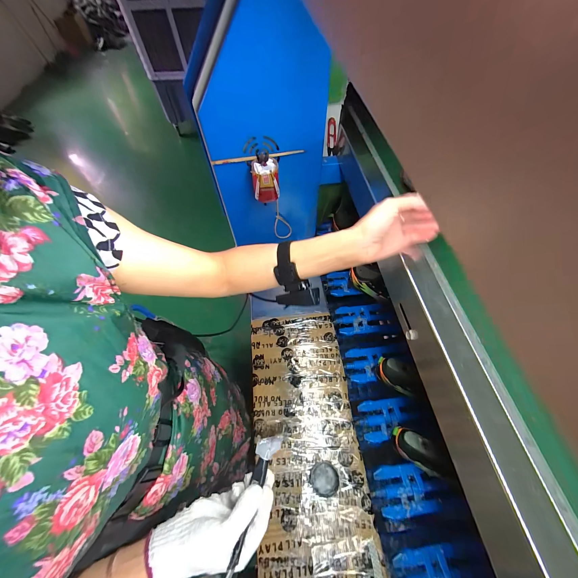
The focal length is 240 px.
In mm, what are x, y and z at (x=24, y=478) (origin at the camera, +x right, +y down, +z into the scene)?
(-166, 119, 154)

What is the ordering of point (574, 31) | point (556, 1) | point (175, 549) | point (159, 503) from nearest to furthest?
point (175, 549)
point (159, 503)
point (556, 1)
point (574, 31)

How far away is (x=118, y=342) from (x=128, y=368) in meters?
0.026

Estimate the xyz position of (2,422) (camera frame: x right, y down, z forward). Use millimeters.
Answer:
(-172, 81, 147)

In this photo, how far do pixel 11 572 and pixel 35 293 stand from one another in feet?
0.582

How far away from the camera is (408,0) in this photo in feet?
1.086

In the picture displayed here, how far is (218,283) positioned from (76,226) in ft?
0.677

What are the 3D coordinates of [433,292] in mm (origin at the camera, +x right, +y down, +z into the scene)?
(204, 5, 345)

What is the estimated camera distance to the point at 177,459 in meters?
0.345

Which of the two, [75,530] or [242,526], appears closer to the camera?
[75,530]

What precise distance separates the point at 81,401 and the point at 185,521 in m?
0.249

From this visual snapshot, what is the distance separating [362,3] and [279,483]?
83.3cm

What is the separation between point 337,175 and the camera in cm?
67.3

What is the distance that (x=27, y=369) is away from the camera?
159mm

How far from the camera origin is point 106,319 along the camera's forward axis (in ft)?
0.710

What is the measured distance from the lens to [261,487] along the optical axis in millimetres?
326

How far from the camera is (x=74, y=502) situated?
185 mm

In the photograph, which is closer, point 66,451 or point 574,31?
point 66,451

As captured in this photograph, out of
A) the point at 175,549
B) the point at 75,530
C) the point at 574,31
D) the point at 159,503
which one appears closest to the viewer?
the point at 75,530

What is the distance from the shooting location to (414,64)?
1.572ft

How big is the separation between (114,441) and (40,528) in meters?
0.057

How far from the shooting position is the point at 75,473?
180mm

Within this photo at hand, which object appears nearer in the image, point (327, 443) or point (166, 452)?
point (166, 452)
